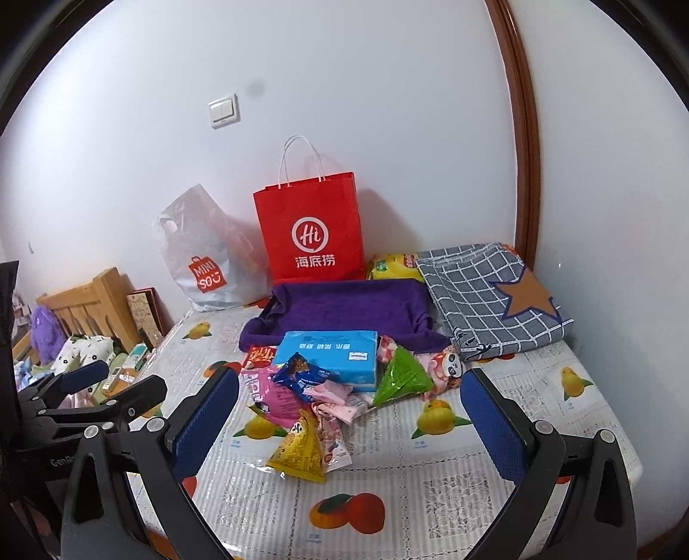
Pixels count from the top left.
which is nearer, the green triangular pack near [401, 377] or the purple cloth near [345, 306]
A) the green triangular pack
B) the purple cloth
A) the green triangular pack
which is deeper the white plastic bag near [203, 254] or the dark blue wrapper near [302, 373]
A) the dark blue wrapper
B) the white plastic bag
B) the white plastic bag
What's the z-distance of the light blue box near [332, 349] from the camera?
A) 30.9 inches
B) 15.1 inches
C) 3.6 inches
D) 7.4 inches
B) 15.1 inches
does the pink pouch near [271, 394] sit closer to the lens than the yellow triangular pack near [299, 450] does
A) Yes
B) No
B) No
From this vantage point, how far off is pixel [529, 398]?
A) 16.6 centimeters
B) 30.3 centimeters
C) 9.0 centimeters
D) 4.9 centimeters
B) 30.3 centimeters
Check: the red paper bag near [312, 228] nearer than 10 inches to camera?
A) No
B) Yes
A) No
